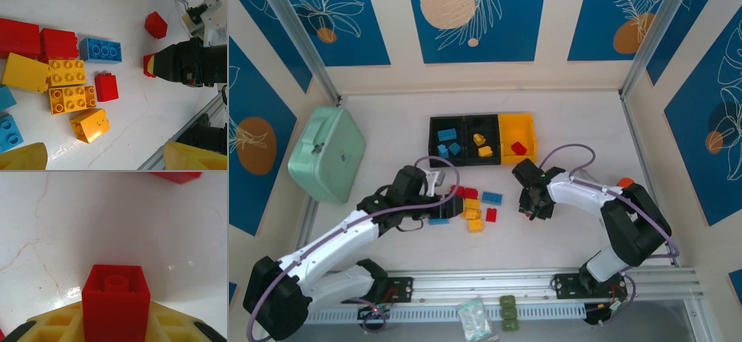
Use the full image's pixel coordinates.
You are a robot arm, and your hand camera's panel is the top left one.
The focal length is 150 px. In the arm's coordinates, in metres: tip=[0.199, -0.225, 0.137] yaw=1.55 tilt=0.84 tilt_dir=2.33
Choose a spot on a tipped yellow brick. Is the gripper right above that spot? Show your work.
Tipped yellow brick: at (89, 124)
Spot straight below the gripper: (43, 130)
Error right in the image ≈ 0.048 m
Error up in the image ≈ 0.005 m
Image right, in the arm's axes = (cos(yaw), sin(yaw)) = (cos(1.55), sin(1.55)) = (0.021, 1.000)
Image up, in the arm's axes = (-sin(yaw), cos(yaw)) = (-1.000, 0.021)
Move = error right × image right + error up × image up = 0.048 × (0.021, 1.000) + 0.005 × (-1.000, 0.021) = (-0.004, 0.048) m
Goal = tip + move = (0.199, -0.225) + (-0.004, 0.048) = (0.195, -0.177) m
Length of the move = √((-0.004)² + 0.048²) = 0.048 m
Lined up (within 0.02 m)? 0.048 ≥ 0.02, so no
